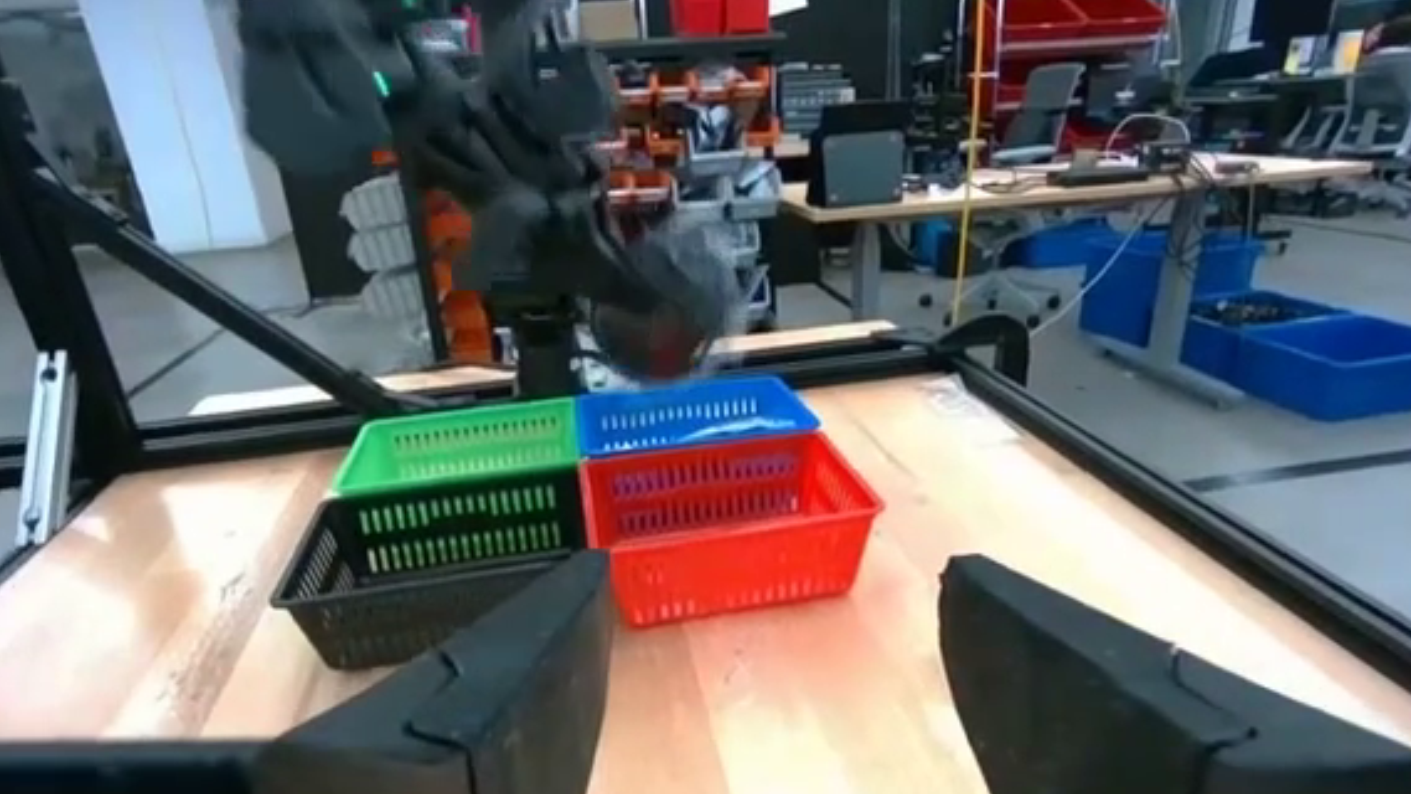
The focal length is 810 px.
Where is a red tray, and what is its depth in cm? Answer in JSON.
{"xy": [735, 542], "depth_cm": 39.8}
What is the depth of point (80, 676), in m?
0.412
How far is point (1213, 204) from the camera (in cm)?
275.6
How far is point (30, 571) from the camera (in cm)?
51.5
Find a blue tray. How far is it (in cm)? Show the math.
Pixel: (703, 413)
Edges: (580, 427), (801, 401)
Size in the image = √((801 − 580)² + (427 − 401)²) = 223 px
True size ≈ 15.1 cm
Distance = focal length × true size / size in the image = 810 × 15.1 / 223 = 54.8 cm
